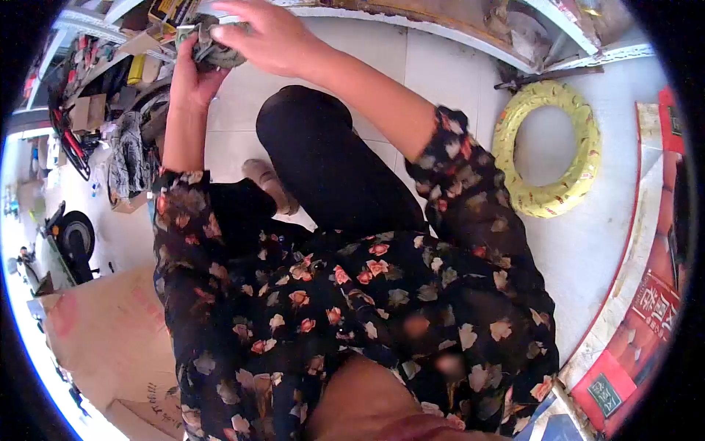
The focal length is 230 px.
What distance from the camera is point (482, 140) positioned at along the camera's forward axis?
0.723m

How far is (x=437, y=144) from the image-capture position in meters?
0.217

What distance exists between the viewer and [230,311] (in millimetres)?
227

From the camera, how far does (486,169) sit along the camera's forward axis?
0.223 m

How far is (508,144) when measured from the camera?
635mm

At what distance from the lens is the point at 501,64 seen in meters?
0.637

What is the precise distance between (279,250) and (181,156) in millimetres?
250

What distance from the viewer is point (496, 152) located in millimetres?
668

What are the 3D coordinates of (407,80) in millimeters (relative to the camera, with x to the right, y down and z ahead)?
(221, -467, 678)

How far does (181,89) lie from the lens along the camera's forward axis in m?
0.206

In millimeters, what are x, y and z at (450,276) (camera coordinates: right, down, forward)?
(92, 55, 178)

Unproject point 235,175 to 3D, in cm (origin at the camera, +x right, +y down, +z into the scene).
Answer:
(-44.2, -15.3, 82.6)

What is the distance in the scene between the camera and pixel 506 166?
629 millimetres
